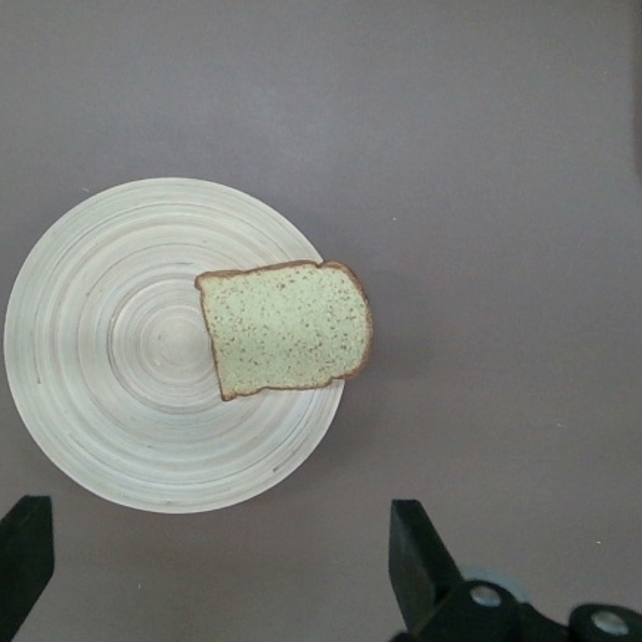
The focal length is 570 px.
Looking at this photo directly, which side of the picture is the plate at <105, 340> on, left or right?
left
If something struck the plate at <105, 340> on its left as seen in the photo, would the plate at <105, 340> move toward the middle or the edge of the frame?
the middle
